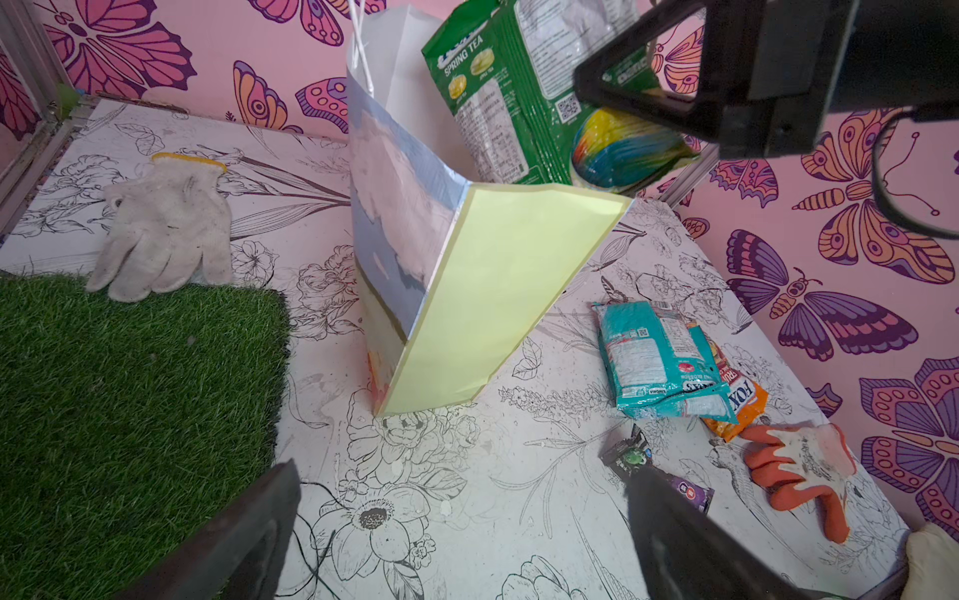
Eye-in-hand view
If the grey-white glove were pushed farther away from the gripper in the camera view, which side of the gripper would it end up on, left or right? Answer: left
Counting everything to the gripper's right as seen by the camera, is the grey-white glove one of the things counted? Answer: no
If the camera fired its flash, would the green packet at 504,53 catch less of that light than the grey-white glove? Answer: no
